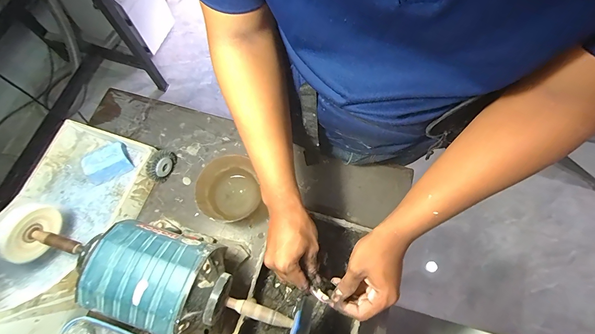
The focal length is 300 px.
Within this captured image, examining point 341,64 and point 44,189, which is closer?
point 341,64

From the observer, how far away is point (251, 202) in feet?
1.914

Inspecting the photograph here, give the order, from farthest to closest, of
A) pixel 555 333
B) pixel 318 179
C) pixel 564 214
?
pixel 564 214 → pixel 555 333 → pixel 318 179

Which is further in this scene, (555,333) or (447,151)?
(555,333)

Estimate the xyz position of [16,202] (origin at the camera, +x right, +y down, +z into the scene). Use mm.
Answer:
(-499, 64, 540)

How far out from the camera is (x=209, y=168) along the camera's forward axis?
554 mm

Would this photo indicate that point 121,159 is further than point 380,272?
Yes

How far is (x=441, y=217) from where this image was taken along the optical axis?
389 millimetres

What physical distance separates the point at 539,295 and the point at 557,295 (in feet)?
0.225

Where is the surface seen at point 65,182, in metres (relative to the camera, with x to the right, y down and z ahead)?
(-0.459, 0.032, 0.601)

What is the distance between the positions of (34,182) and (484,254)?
1486 millimetres

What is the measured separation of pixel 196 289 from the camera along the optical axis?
39.7 cm

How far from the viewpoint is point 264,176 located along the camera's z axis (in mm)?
426

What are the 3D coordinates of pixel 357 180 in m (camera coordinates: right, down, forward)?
(0.123, 0.027, 0.621)

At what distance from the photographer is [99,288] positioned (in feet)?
1.261

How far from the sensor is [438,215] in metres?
0.386

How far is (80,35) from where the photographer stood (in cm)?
136.5

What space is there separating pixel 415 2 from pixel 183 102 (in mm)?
1425

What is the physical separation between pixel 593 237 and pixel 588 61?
4.946ft

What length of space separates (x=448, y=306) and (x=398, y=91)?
1.196m

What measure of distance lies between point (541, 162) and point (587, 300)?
1.326 m

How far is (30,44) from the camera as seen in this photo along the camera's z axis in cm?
128.6

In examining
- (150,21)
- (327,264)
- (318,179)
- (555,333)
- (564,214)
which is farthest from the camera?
(150,21)
